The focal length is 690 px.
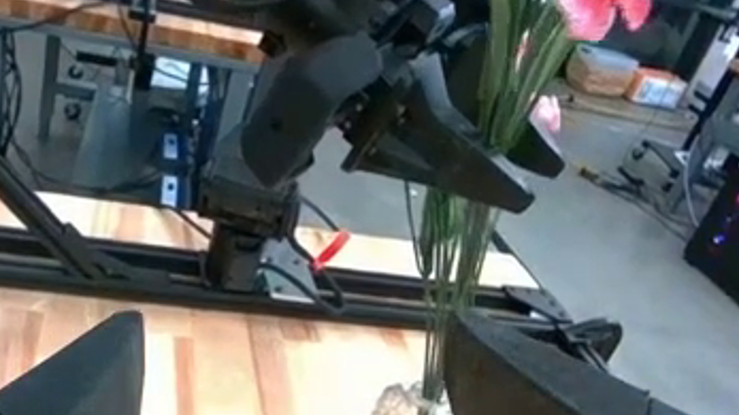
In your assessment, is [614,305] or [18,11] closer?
[18,11]

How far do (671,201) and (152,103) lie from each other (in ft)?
9.072

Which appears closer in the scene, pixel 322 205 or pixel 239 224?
pixel 239 224

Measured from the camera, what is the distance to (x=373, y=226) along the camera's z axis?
278.7cm

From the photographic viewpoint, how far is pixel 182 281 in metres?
0.645

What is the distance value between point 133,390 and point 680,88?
553.0 cm

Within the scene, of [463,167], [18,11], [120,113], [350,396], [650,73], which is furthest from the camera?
[650,73]

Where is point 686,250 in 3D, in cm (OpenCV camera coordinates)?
(143.4, 20.0, 347.9)

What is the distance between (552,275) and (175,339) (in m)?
2.459

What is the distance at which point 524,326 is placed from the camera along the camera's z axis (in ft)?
2.513

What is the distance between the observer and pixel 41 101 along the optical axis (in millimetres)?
2615

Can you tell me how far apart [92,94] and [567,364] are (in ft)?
9.651

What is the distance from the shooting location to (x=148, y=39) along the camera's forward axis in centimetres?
140.5

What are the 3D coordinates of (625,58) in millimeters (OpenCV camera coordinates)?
(1764, -1048, 5300)

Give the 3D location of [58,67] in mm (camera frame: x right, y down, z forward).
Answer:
(-1295, -593, 2743)

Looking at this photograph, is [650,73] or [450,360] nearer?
[450,360]

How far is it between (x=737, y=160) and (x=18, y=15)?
3.225 metres

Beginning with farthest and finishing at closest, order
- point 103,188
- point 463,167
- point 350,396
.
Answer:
point 103,188
point 350,396
point 463,167

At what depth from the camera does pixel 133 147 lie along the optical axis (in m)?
2.362

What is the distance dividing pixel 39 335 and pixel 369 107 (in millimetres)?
400

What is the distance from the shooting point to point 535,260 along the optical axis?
2983 millimetres

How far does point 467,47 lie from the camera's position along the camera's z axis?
34.7 cm

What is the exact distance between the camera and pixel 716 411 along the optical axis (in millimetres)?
2369
